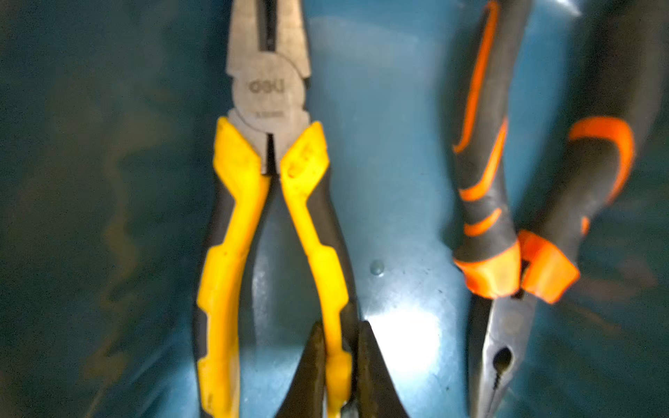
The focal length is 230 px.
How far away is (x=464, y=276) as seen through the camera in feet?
0.32

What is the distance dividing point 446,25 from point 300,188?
73 millimetres

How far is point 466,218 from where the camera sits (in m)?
0.09

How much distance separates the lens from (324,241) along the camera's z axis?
0.07 meters

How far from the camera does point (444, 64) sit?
0.272ft

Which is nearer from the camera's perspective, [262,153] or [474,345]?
[262,153]

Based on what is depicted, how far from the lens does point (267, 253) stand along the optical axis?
3.52 inches

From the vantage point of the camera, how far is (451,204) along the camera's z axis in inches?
3.62

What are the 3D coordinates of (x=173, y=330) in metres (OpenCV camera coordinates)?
(-0.057, 0.043, 0.082)

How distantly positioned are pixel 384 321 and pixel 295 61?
3.76 inches

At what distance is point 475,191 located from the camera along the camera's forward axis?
3.19 inches

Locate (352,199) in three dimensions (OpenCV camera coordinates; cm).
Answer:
(0.6, -0.1, 8.9)

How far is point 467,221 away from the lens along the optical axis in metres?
0.09

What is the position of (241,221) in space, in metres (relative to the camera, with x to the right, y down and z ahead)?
(-0.030, 0.006, 0.073)

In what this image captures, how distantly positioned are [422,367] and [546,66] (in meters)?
0.12

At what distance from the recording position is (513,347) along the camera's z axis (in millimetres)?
92

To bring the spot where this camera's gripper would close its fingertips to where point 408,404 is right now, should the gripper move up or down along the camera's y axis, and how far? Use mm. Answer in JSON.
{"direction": "down", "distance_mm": 35}

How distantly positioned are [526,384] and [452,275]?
0.05 metres

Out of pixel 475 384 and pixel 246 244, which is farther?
pixel 475 384

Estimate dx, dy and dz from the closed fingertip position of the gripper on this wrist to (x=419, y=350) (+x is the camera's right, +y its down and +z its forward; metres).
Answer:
(0.036, 0.010, 0.006)

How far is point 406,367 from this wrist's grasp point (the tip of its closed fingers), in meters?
0.04

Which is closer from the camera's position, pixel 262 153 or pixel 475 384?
pixel 262 153

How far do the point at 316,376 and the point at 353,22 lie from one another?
10.5cm

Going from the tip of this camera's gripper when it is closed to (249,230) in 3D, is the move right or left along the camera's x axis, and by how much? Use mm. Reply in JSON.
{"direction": "left", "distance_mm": 28}
